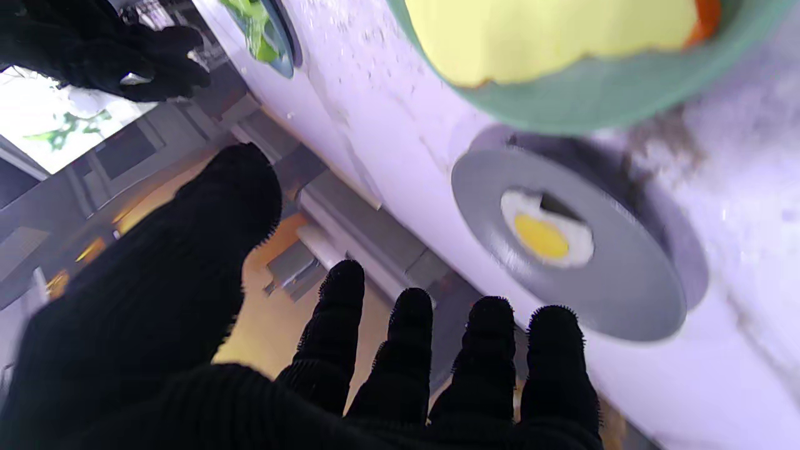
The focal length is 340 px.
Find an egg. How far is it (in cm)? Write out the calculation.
Position in the image: (554, 236)
Edges: (500, 201), (589, 260)
Span in the image = √((589 − 500)² + (260 − 201)²) = 107 px
Actual span ≈ 7.5 cm
Depth = focal length × actual span ÷ span in the image = 340 × 7.5 ÷ 107 = 23.8 cm
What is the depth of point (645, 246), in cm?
18.1
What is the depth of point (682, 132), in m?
0.141
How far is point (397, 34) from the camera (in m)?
0.261
